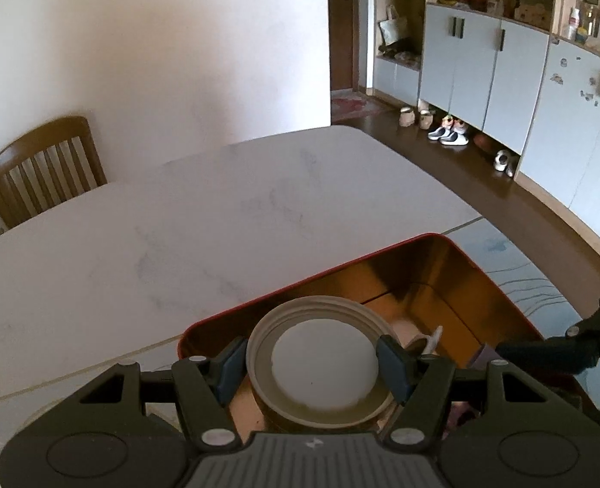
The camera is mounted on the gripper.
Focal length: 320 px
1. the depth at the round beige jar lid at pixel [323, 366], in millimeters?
144 millimeters
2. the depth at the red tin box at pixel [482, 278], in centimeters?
17.8 centimeters
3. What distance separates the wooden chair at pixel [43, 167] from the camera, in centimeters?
78.3 centimeters
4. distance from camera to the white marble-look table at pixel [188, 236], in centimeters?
31.2 centimeters
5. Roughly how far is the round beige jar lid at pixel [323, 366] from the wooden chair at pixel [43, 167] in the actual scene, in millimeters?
1105 millimeters
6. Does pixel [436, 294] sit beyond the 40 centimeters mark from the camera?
no
